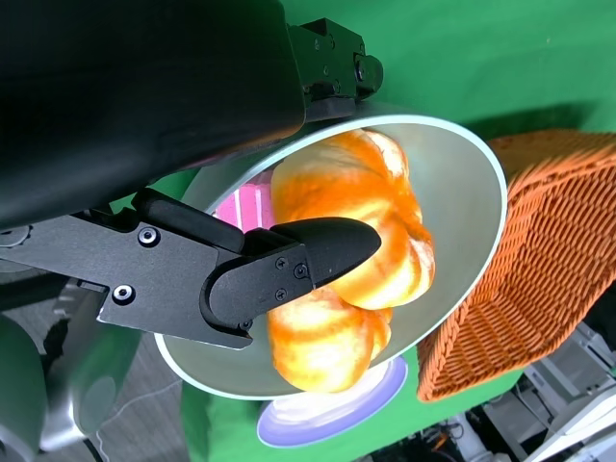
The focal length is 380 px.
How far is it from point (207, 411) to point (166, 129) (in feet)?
1.445

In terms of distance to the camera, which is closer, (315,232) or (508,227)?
(315,232)

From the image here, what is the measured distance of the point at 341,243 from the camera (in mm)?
140

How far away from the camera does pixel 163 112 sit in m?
0.074

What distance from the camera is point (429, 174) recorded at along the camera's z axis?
262mm

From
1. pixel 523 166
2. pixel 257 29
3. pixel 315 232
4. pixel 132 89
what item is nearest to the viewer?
pixel 132 89

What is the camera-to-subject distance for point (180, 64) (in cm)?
7.5

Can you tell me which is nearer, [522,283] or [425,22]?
[425,22]

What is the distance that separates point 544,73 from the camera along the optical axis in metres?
0.284

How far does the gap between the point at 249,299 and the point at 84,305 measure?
0.406 m

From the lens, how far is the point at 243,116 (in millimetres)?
88

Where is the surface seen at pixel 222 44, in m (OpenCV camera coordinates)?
(-0.020, -0.041, 0.082)

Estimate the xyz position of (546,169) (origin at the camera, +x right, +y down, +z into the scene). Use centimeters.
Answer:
(14.0, -3.8, 22.4)

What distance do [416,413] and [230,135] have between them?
69.9 centimetres

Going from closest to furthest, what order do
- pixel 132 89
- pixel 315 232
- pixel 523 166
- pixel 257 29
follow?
pixel 132 89 → pixel 257 29 → pixel 315 232 → pixel 523 166

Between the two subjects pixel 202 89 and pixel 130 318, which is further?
pixel 130 318

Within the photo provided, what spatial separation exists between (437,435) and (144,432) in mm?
1939

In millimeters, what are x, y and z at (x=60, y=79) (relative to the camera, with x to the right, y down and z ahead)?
(-42, -26, 62)

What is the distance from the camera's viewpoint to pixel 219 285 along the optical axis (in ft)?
0.365

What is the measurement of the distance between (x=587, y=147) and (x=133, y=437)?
1.877 metres

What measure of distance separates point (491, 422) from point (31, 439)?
11.110 feet

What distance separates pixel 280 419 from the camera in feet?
1.535

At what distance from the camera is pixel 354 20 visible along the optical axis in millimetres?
216
